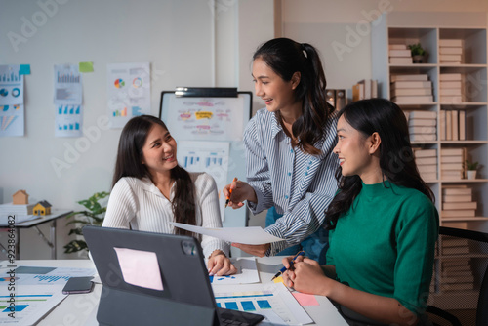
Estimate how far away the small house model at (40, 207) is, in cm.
282.8
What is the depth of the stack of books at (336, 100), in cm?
310.9
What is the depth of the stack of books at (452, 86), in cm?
305.9
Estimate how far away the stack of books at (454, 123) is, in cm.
309.2
